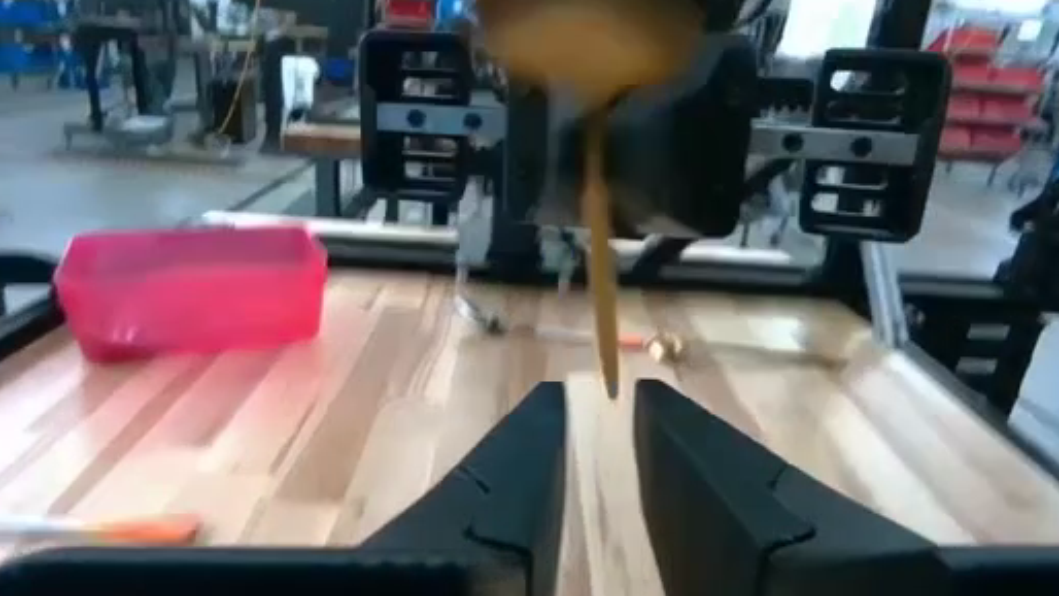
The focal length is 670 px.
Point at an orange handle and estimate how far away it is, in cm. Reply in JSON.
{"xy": [159, 528], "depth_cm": 33.2}
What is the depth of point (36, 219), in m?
3.366
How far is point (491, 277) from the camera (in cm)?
71.5
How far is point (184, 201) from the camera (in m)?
3.893
